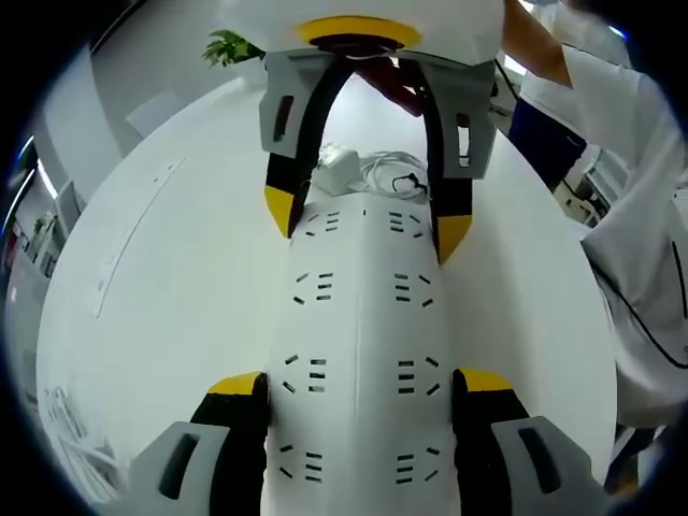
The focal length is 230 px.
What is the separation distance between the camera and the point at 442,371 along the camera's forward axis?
9.3 cm

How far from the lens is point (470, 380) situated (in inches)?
3.37

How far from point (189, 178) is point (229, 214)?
14.7cm

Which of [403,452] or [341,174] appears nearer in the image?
[403,452]

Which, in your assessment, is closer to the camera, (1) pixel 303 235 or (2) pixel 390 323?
(2) pixel 390 323

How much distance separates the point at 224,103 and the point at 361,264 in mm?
774

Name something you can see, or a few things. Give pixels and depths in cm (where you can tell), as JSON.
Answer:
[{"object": "coiled white cable", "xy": [392, 172]}, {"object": "long white plastic power strip", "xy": [360, 355], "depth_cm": 9.5}, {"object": "white charger block", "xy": [342, 161], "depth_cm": 17.6}, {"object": "round white bench", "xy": [161, 323]}]

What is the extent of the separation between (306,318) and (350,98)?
0.471 m

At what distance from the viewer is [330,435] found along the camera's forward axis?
0.073 meters

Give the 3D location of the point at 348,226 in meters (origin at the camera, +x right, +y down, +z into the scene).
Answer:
(-0.003, -0.026, 0.138)

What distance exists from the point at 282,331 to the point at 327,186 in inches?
5.28

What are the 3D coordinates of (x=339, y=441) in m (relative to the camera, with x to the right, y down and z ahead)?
(-0.006, 0.069, 0.072)

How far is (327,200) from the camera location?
156 mm

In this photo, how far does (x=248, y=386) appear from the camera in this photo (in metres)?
0.083

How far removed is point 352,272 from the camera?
12.0cm

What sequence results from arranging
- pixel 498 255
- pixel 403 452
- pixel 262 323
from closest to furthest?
pixel 403 452 < pixel 262 323 < pixel 498 255

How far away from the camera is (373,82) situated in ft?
0.330

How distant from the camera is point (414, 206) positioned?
0.503 ft
